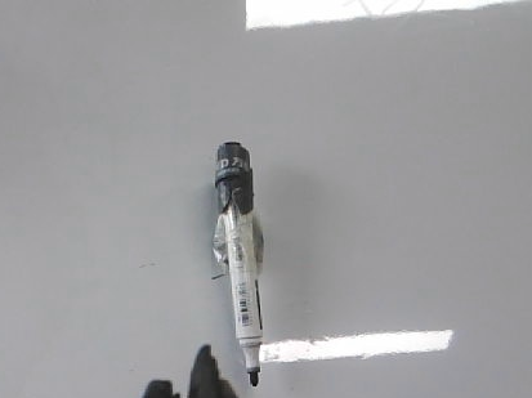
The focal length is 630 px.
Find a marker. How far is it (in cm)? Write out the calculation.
Pixel: (240, 265)
Opposite edges: (238, 142), (238, 340)
Apparent span = 340 - 142 = 198 px
Real span ~ 11.2 cm
Distance = focal length * real span / apparent span = 630 * 11.2 / 198 = 35.6 cm
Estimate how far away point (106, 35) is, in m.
0.41
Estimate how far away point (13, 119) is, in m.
0.40
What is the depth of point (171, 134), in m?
0.39
